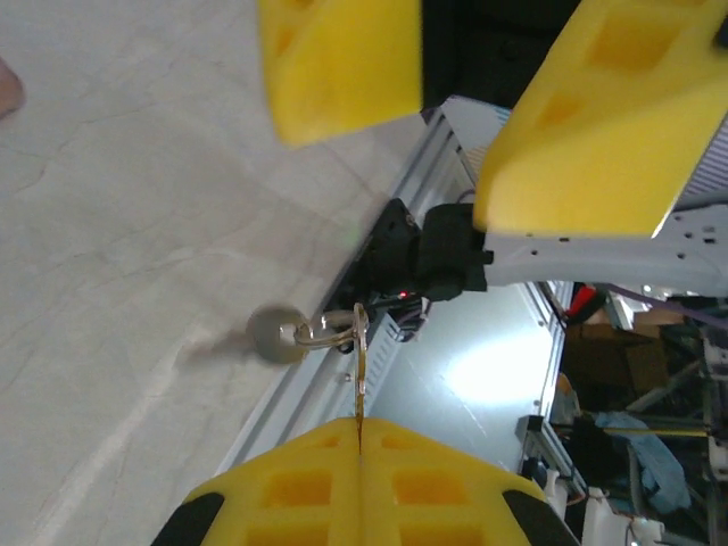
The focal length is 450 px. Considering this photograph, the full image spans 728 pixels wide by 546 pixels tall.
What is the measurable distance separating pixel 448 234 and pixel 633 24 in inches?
14.25

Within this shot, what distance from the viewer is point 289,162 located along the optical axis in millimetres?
449

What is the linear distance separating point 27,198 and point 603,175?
1.079 ft

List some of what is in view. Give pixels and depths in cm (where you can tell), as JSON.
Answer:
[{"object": "brass key", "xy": [361, 388]}, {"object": "round silver tag", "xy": [274, 334], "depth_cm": 40.0}, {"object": "key ring", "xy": [332, 328]}]

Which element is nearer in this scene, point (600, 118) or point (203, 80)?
point (600, 118)

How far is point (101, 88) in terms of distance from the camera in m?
0.32

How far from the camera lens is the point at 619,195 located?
0.07 meters

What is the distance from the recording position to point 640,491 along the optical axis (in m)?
1.82

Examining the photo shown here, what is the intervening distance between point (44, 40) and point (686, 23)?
37.0 cm

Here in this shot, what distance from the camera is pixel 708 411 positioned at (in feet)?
8.83

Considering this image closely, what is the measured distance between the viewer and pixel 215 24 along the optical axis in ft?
1.32

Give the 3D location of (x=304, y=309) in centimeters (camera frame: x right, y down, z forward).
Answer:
(-5.2, 3.5, 44.0)

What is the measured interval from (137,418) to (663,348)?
10.253 ft

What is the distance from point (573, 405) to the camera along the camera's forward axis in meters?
2.55

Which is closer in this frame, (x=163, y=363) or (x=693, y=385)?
(x=163, y=363)

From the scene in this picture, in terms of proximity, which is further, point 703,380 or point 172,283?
point 703,380

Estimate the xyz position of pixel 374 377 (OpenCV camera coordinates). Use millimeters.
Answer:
(20, 116, 505)

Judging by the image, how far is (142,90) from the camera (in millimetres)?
344
